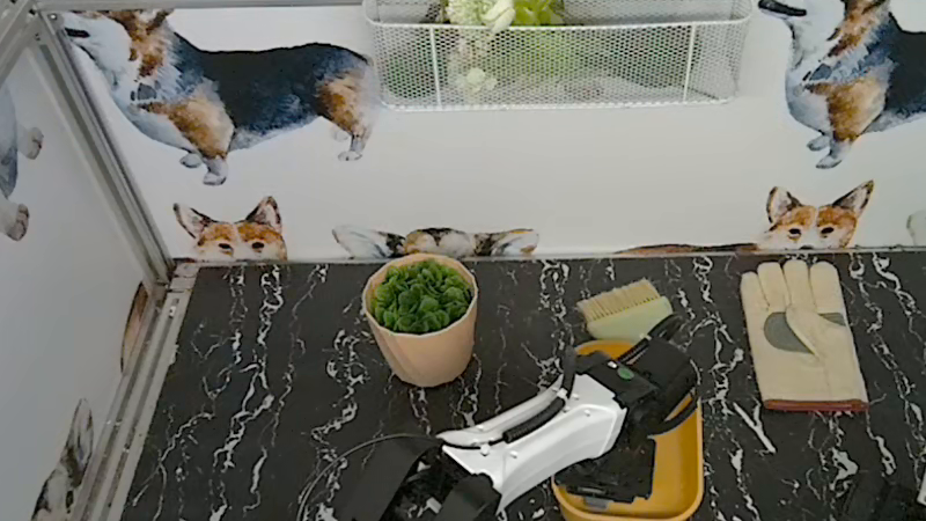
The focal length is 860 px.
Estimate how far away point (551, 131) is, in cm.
111.6
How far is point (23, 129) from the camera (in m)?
0.948
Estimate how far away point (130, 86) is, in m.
1.051
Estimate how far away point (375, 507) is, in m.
0.601
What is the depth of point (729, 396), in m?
1.093
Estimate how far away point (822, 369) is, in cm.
110.0
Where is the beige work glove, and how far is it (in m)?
(798, 310), 1.160 m
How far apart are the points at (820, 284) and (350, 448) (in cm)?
67.0
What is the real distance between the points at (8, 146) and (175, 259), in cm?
35.9
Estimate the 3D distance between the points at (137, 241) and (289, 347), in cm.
27.0
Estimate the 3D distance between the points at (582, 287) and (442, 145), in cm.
27.2
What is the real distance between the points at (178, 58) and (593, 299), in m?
0.597
